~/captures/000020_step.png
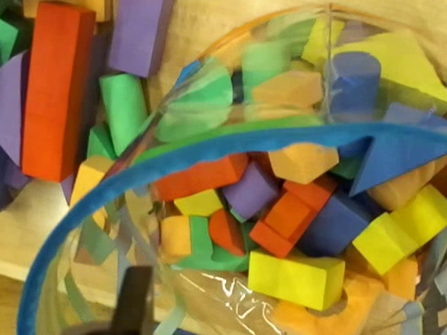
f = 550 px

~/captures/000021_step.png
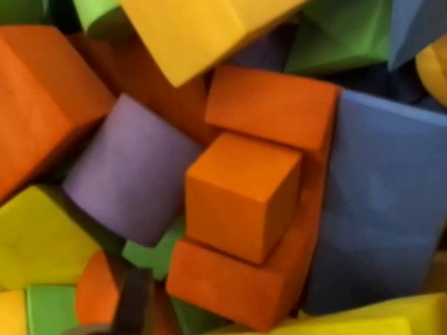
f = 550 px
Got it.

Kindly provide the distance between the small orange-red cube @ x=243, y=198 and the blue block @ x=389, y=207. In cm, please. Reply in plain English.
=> distance from the small orange-red cube @ x=243, y=198 to the blue block @ x=389, y=207 is roughly 4.4 centimetres
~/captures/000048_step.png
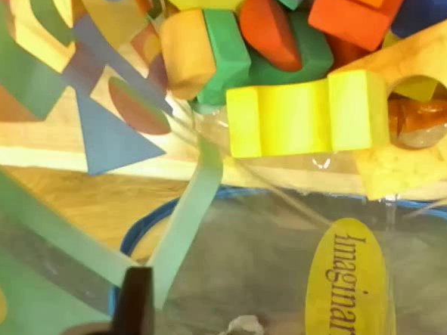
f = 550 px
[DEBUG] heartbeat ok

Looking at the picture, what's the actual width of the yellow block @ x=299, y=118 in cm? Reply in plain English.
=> The real-world width of the yellow block @ x=299, y=118 is close to 3.6 centimetres.
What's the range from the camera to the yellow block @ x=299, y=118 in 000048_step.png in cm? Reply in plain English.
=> The distance from the camera to the yellow block @ x=299, y=118 in 000048_step.png is 28.9 centimetres.
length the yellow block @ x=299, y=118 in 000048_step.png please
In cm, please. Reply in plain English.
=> Measured end to end, the yellow block @ x=299, y=118 in 000048_step.png is approximately 8.1 centimetres.
